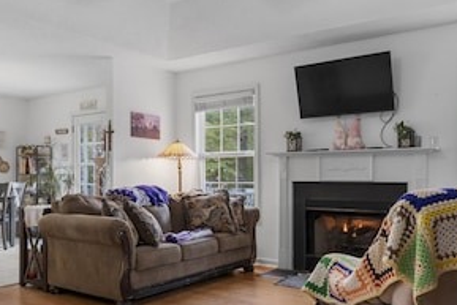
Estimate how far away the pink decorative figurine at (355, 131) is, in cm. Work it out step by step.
Endpoints: (353, 117), (358, 149)
True size ≈ 33.0 cm
Apparent size = √((358 - 353)² + (149 - 117)²) = 32 px
Focal length ≈ 480 px
Distance = focal length · true size / apparent size = 480 · 33.0 / 32 = 495.0 cm
